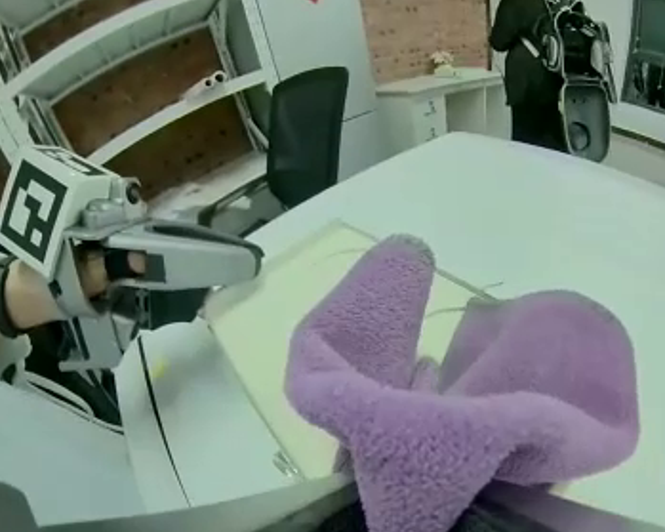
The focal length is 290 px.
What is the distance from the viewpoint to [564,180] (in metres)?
0.394

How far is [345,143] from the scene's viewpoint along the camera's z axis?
166.4cm

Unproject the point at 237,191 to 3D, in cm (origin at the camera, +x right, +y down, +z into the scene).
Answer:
(-40.6, -31.8, 126.8)

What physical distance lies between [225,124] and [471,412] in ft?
7.041

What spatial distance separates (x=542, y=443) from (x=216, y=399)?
0.904 feet

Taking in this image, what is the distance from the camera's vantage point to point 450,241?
34.9 cm

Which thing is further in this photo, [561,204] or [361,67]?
[361,67]

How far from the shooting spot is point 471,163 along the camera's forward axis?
19.97 inches

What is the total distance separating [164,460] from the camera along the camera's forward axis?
0.737 ft

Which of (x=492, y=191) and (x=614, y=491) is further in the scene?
(x=492, y=191)

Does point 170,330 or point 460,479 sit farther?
point 170,330

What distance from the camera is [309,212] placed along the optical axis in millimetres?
496

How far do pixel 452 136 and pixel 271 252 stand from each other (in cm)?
51.0

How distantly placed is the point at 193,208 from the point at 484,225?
47.76 inches

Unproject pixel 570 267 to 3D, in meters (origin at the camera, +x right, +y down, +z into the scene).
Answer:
(0.266, -0.010, 0.258)

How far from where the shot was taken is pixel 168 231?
244 mm

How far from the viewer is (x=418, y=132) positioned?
190.3 centimetres
